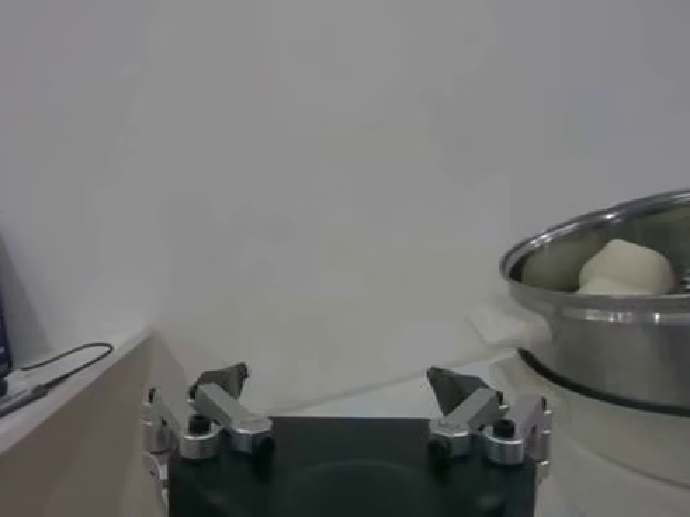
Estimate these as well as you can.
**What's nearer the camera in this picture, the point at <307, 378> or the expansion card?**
no expansion card in this image

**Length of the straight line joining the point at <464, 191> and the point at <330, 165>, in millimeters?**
204

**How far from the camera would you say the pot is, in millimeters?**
268

